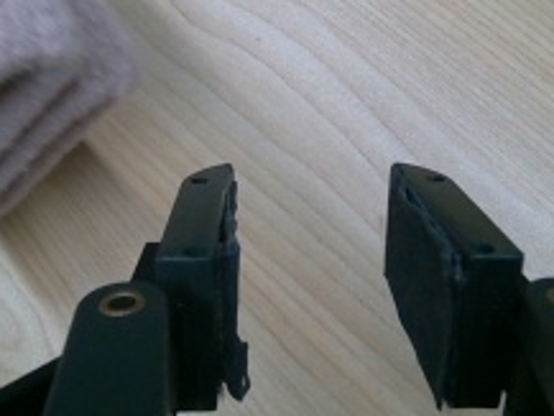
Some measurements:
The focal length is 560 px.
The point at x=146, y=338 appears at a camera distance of 6.4 cm.
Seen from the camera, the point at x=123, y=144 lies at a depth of 18.2 cm.
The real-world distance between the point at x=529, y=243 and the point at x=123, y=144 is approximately 13.2 cm.
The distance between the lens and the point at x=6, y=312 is 16.9 cm.
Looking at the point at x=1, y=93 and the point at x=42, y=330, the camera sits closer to the point at x=1, y=93.
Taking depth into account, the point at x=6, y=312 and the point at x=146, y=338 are 12.6 cm apart.
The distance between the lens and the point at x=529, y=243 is 17.1 cm.
